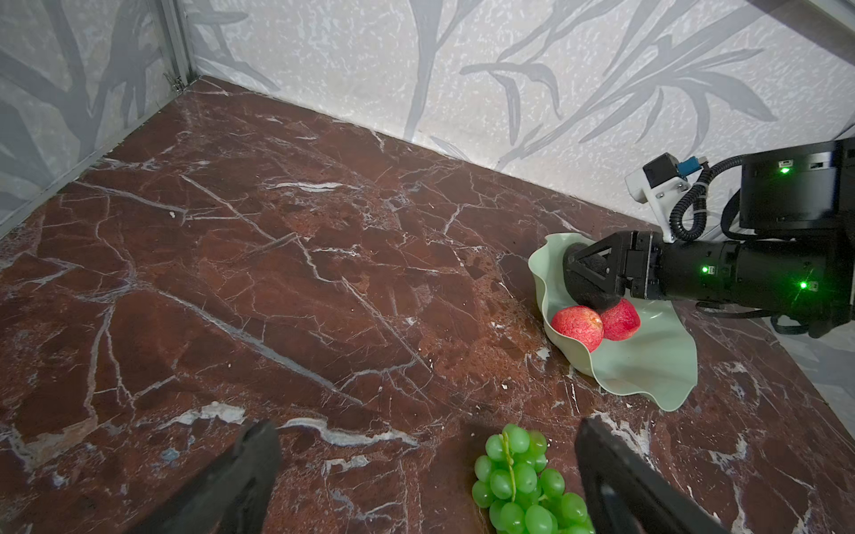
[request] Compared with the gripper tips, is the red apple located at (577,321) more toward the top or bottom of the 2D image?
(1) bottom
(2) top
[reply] 2
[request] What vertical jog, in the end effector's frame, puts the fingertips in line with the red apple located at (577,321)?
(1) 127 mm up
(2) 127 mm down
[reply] 2
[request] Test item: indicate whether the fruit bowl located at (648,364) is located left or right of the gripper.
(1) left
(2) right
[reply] 2
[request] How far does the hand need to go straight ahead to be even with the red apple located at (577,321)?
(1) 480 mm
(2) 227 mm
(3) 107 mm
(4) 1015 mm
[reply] 2
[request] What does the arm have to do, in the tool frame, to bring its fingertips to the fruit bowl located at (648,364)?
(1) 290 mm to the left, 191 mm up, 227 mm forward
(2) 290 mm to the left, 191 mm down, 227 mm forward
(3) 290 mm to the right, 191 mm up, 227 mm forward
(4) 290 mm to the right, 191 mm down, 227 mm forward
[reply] 4
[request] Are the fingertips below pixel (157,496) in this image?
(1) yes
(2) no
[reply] 2
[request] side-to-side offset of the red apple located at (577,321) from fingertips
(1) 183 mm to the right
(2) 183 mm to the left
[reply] 1
